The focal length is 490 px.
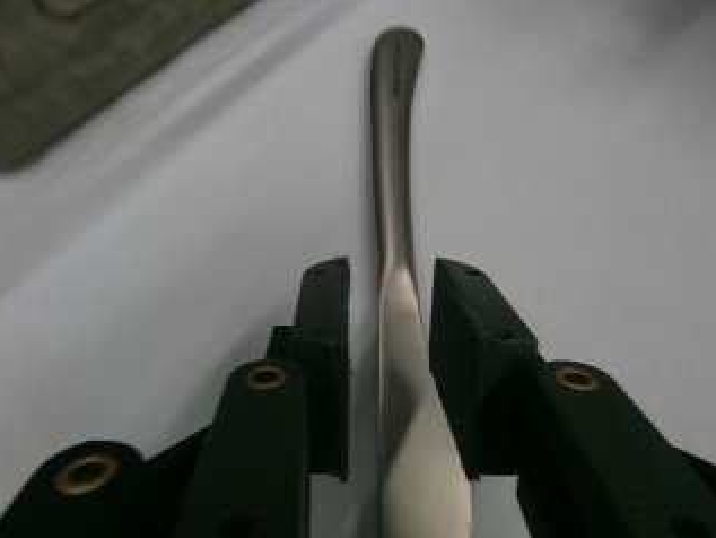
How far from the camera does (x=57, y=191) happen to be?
0.469 ft

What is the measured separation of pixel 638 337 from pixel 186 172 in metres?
0.138

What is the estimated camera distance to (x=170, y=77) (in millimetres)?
168

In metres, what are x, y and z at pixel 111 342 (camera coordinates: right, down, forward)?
(-0.062, 0.019, 0.123)

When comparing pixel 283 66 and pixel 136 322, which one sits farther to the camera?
pixel 283 66

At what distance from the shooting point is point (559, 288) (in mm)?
140

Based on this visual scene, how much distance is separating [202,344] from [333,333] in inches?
2.38

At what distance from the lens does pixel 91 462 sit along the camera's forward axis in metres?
0.060

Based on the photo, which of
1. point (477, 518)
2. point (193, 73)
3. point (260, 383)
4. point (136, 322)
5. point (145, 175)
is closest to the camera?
point (260, 383)

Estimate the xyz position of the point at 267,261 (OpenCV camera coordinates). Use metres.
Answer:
(-0.025, -0.002, 0.137)

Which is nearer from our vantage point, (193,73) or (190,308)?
(190,308)

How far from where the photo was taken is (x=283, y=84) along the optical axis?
0.561ft

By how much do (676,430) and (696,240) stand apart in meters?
0.062

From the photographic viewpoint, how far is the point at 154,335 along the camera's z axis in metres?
0.124

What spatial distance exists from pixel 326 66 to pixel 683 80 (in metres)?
0.136

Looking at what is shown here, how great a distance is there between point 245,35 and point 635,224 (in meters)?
0.151

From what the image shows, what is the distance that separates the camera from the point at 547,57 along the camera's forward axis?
189 millimetres

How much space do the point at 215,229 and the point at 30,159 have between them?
0.062 m

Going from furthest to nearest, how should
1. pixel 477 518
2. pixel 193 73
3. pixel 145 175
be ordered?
pixel 193 73
pixel 145 175
pixel 477 518

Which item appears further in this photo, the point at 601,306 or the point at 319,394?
the point at 601,306

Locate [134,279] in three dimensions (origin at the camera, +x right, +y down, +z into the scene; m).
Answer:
(-0.061, 0.003, 0.131)

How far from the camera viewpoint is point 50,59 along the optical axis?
0.435ft

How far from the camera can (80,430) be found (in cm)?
11.2
